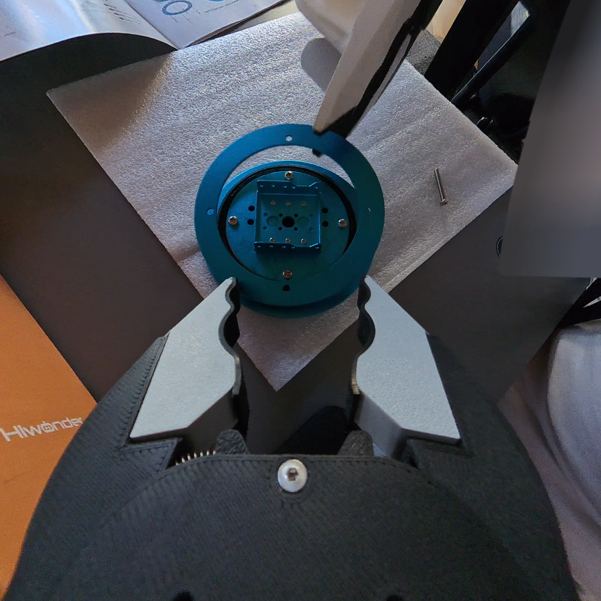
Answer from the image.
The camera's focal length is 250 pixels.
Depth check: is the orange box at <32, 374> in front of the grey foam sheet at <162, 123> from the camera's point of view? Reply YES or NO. YES
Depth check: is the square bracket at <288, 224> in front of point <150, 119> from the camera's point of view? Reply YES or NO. YES
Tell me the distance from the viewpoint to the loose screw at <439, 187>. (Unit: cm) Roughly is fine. roughly 22 cm
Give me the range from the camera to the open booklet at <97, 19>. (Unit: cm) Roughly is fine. roughly 18 cm
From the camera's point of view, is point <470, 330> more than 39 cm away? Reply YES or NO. NO
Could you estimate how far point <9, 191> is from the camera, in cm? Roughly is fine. roughly 17 cm
